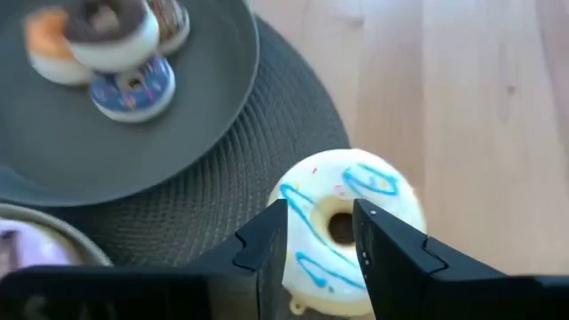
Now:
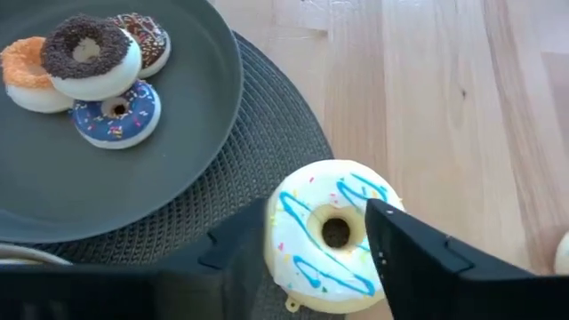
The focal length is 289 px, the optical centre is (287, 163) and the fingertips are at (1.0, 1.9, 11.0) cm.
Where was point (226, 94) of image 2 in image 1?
[241, 74]
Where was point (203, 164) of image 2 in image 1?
[211, 139]
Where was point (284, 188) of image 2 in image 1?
[287, 178]
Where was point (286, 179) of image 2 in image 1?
[297, 164]
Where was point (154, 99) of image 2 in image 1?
[169, 74]
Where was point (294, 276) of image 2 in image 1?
[298, 275]
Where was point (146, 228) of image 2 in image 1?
[150, 202]
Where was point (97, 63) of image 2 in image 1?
[114, 32]
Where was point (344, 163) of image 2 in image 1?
[353, 152]
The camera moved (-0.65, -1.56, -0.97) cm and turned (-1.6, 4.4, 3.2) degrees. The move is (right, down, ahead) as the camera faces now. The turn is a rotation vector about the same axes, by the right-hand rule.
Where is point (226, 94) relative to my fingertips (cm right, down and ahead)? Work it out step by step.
In image 1: (241, 74)
Lens distortion: small
Corrected for the turn = (241, 74) rotated by (1.6, -4.4, -3.2) degrees = (212, 67)
Disparity in y = 67 - 94 = -27 px
Pixels from centre = 67 - 163 = -96 px
Depth = (focal length × move down - pixels from centre × move ahead) / disparity = (289 × (-1.56) - (-96) × (-0.97)) / (-27) = (-450.84 - 93.12) / (-27) = -543.96 / (-27) = 20.1 cm
Right of the camera = (x - centre x) × depth / focal length = (226 - 287) × 20.1 / 289 = -4.2 cm
Down from the camera = (y - centre y) × depth / focal length = (94 - 163) × 20.1 / 289 = -4.8 cm
Offset = (right, down, depth) - fingertips = (-4.2, -4.8, 20.1) - (1.0, 1.9, 11.0) = (-5.2, -6.7, 9.1) cm
Is that point where the fingertips would close? no
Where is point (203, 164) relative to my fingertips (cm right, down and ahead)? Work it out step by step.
In image 1: (211, 139)
Lens distortion: small
Corrected for the turn = (211, 139) rotated by (1.6, -4.4, -3.2) degrees = (185, 135)
Disparity in y = 135 - 164 = -29 px
Pixels from centre = 135 - 163 = -28 px
Depth = (focal length × move down - pixels from centre × move ahead) / disparity = (289 × (-1.56) - (-28) × (-0.97)) / (-29) = (-450.84 - 27.16) / (-29) = -478 / (-29) = 16.5 cm
Right of the camera = (x - centre x) × depth / focal length = (203 - 287) × 16.5 / 289 = -4.8 cm
Down from the camera = (y - centre y) × depth / focal length = (164 - 163) × 16.5 / 289 = 0.1 cm
Offset = (right, down, depth) - fingertips = (-4.8, 0.1, 16.5) - (1.0, 1.9, 11.0) = (-5.8, -1.8, 5.5) cm
Is that point where the fingertips would close? no
